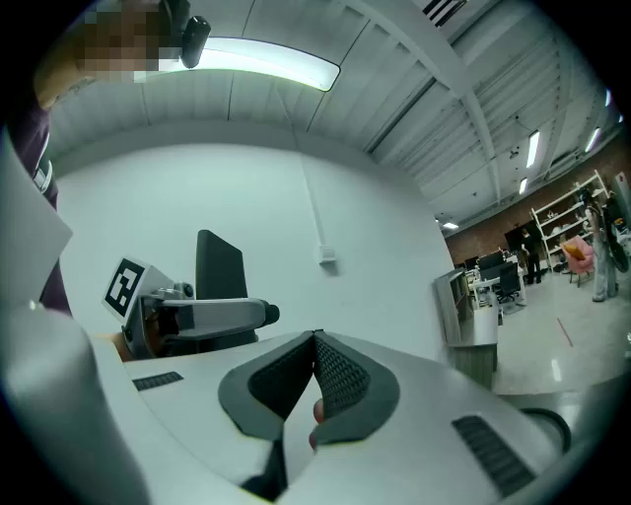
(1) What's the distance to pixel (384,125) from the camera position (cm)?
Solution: Maybe 115.8 cm.
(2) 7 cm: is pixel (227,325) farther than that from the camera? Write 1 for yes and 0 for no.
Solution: 1
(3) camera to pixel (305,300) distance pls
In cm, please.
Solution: Roughly 67.3 cm.
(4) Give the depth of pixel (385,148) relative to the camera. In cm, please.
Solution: Depth: 134.3 cm.
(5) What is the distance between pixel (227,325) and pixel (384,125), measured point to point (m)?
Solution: About 1.866 m.
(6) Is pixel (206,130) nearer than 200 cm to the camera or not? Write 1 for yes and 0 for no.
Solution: 1
